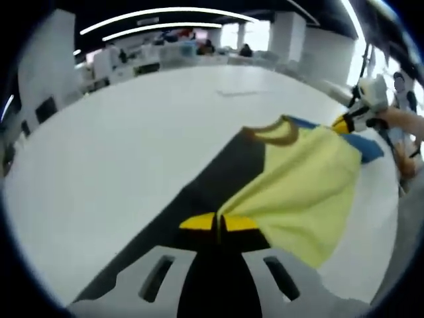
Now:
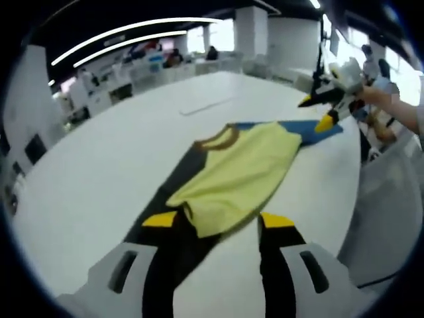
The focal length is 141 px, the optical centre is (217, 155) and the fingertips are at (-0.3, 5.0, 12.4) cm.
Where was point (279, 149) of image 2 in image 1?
[347, 163]
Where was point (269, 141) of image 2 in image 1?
[335, 150]
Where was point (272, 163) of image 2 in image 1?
[342, 180]
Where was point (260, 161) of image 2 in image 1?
[330, 173]
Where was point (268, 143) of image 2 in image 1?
[335, 152]
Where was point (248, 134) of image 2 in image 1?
[310, 134]
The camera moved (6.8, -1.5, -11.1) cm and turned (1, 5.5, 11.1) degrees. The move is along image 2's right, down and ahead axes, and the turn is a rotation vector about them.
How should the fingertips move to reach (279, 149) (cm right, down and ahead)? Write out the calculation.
Same point in image 1: (347, 163)
Lens distortion: too large to triangulate
Estimated depth ≈ 31.1 cm
Right of the camera ≈ 14.9 cm
Down from the camera ≈ -1.5 cm
Offset = (right, down, depth) - fingertips = (14.9, -1.5, 31.1) - (-0.3, 5.0, 12.4) = (15.2, -6.5, 18.7) cm
Would the fingertips close on that exact spot? no
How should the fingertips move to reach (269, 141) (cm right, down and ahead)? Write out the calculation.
Same point in image 1: (335, 150)
Lens distortion: too large to triangulate
Estimated depth ≈ 33.4 cm
Right of the camera ≈ 13.0 cm
Down from the camera ≈ -3.5 cm
Offset = (right, down, depth) - fingertips = (13.0, -3.5, 33.4) - (-0.3, 5.0, 12.4) = (13.3, -8.5, 21.0) cm
Would the fingertips close on that exact spot? no
